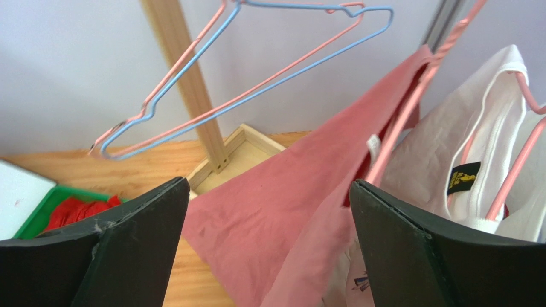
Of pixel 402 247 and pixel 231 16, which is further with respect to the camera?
pixel 231 16

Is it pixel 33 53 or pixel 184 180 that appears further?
pixel 33 53

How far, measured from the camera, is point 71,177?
0.71 metres

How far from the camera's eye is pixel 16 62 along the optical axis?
0.55 metres

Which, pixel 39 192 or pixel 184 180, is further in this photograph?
pixel 39 192

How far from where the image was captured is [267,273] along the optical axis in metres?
0.51

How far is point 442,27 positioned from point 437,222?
608mm

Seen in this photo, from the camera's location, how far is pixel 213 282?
55.2cm

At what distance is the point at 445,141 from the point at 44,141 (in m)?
0.93

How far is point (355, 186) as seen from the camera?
5.43 inches

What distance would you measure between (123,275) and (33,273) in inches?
1.32

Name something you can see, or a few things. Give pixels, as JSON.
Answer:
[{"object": "pink wire hanger", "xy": [396, 129]}]

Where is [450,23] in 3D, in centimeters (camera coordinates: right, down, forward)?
(35.6, -25.4, 53.5)

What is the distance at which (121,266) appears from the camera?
0.08 meters

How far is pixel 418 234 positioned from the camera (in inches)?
3.12

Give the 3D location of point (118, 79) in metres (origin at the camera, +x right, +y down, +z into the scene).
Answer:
(-0.330, -0.159, 0.596)

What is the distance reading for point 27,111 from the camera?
646 millimetres

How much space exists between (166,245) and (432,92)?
68.4 cm
